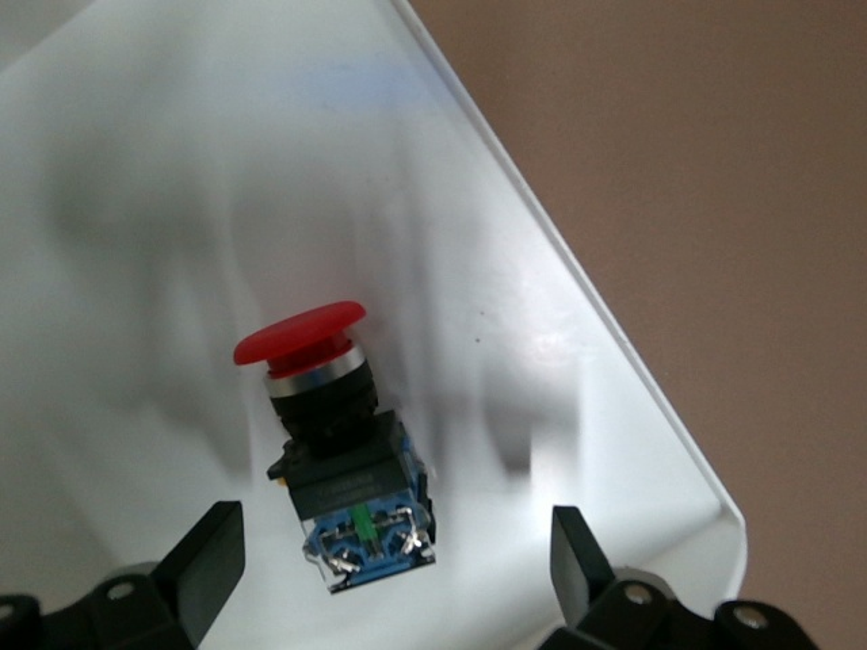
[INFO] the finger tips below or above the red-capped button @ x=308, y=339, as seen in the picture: Below.
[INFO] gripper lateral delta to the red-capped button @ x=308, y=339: 0.9 in to the left.
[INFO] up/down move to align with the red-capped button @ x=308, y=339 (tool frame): 2.3 in up.
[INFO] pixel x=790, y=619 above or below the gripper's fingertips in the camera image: Below.
